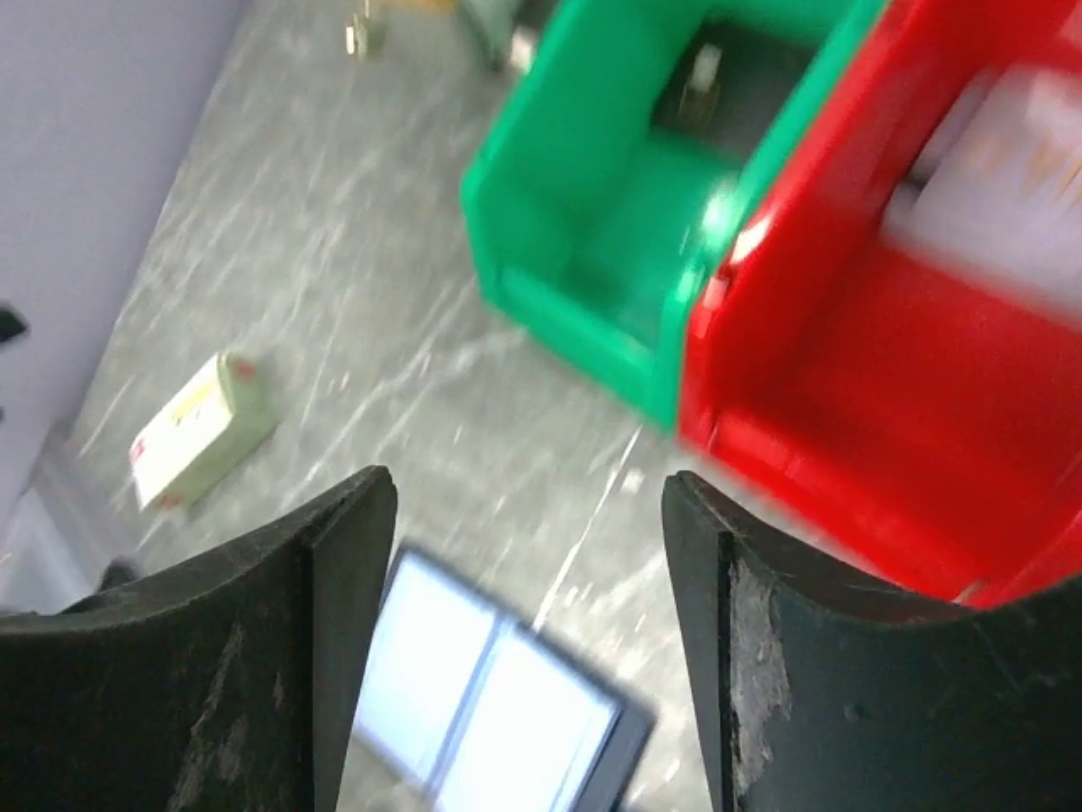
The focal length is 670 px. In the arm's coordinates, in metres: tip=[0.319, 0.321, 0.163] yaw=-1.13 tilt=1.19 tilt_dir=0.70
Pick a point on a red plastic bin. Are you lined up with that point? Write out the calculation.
Red plastic bin: pixel (900, 401)
Spot straight below the gripper: (736, 515)
Gap right in the picture ~ 0.064 m
Gap up in the picture ~ 0.039 m
Picture right, in the arm's axes = (cos(yaw), sin(yaw)) = (cos(-1.13), sin(-1.13)) = (0.427, -0.904)
Picture up, in the arm's axes = (-sin(yaw), cos(yaw)) = (0.904, 0.427)
Move = gap right * picture right + gap up * picture up = 0.064 * (0.427, -0.904) + 0.039 * (0.904, 0.427) = (0.063, -0.041) m
New position = tip + move = (0.319, 0.321) + (0.063, -0.041) = (0.382, 0.280) m
Distance to move = sqrt(0.063**2 + (-0.041)**2) = 0.075 m
Lined up (within 0.02 m)? 0.075 >= 0.02, so no
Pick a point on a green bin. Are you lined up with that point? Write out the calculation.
Green bin: pixel (602, 212)
Spot straight below the gripper: (736, 515)
Gap right in the picture ~ -0.053 m
Gap up in the picture ~ 0.144 m
Picture right, in the arm's axes = (cos(yaw), sin(yaw)) = (cos(-1.13), sin(-1.13)) = (0.427, -0.904)
Picture up, in the arm's axes = (-sin(yaw), cos(yaw)) = (0.904, 0.427)
Move = gap right * picture right + gap up * picture up = -0.053 * (0.427, -0.904) + 0.144 * (0.904, 0.427) = (0.108, 0.109) m
New position = tip + move = (0.319, 0.321) + (0.108, 0.109) = (0.427, 0.430) m
Distance to move = sqrt(0.108**2 + 0.109**2) = 0.153 m
Lined up (within 0.02 m)? 0.153 >= 0.02, so no
